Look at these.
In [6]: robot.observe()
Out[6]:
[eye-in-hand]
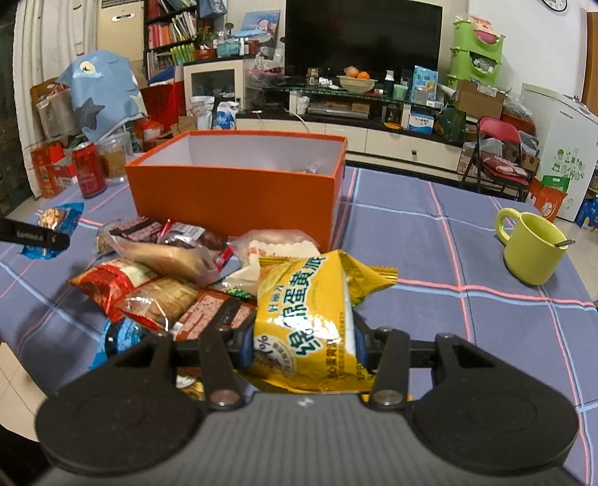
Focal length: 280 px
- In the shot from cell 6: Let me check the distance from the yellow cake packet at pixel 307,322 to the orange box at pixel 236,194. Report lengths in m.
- Approximately 0.230 metres.
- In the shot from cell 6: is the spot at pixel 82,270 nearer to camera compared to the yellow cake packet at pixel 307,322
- no
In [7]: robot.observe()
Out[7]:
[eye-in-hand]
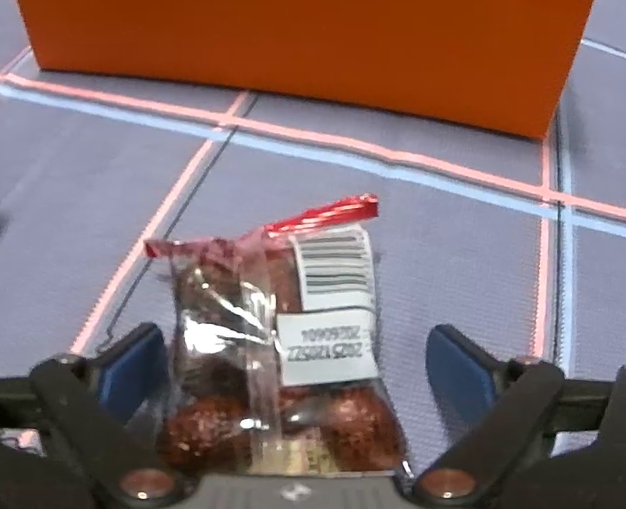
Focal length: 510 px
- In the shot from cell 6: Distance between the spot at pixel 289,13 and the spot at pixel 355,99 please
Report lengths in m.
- Around 0.804 metres.
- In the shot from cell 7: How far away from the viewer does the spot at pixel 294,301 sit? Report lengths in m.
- About 0.146 metres.
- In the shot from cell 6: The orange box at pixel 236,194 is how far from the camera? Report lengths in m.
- 0.306 metres or so.
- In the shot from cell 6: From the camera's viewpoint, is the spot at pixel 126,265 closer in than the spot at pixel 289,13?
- yes
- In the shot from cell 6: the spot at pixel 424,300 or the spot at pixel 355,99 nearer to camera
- the spot at pixel 424,300
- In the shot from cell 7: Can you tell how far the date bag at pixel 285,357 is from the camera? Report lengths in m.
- Approximately 0.137 metres.
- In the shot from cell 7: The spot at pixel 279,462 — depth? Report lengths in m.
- It's about 0.124 metres away.
